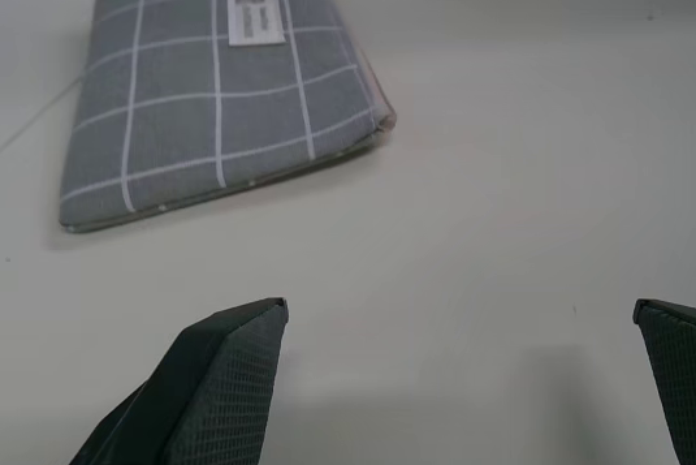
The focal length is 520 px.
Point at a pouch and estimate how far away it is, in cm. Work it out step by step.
Position in the image: (220, 76)
Endpoints: (80, 95), (385, 95)
Size in the image = 385 - 80 = 305 px
Real size ≈ 12.9 cm
Distance = focal length × real size / size in the image = 520 × 12.9 / 305 = 22.0 cm
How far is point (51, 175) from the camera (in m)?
0.20
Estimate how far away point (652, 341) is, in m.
0.10
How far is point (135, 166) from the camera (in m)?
0.18
